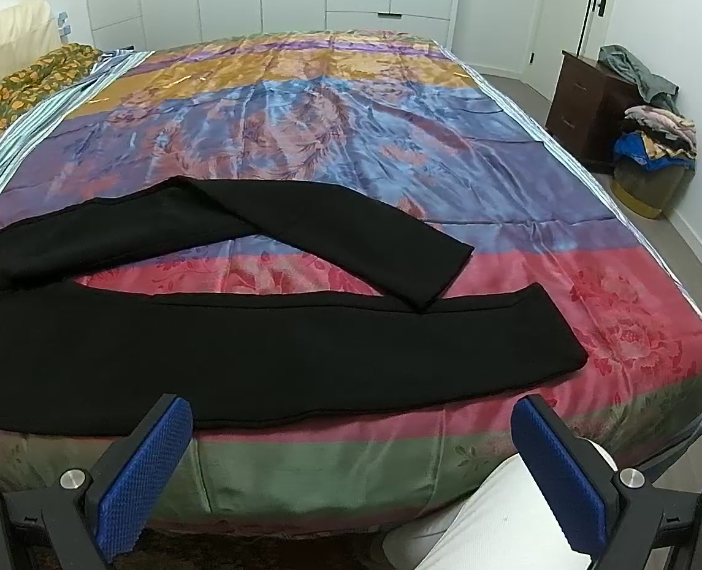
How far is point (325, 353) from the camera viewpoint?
0.34 m

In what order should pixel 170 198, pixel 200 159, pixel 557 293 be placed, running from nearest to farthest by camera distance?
pixel 557 293, pixel 170 198, pixel 200 159

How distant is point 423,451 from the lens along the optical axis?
0.29 metres

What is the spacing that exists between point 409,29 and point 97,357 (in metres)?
2.44

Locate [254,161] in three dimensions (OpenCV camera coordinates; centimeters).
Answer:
(-16.5, -21.3, 60.9)

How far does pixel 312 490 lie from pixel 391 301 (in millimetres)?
211

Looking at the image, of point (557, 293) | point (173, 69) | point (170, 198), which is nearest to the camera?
point (557, 293)

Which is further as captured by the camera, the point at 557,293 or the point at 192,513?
the point at 557,293

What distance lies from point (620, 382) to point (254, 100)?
890 millimetres

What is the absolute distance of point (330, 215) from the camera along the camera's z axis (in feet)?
1.60

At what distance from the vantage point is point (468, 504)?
25.8 centimetres

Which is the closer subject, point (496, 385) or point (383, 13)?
point (496, 385)

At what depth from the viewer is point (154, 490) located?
0.08 metres

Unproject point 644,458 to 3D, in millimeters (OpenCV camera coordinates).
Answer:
(390, 229, 346)

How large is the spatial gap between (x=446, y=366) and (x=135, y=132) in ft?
2.70

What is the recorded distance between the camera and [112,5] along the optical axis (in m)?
1.52

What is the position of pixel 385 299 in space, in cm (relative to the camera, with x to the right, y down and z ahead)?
(3.7, 1.6, 40.7)

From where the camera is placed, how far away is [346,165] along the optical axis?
1.956 ft

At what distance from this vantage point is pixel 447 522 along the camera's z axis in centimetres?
32.3

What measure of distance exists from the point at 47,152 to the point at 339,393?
954 millimetres

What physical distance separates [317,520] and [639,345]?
0.40m

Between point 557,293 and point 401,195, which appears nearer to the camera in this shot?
point 557,293

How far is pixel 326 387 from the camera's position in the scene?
1.028 feet
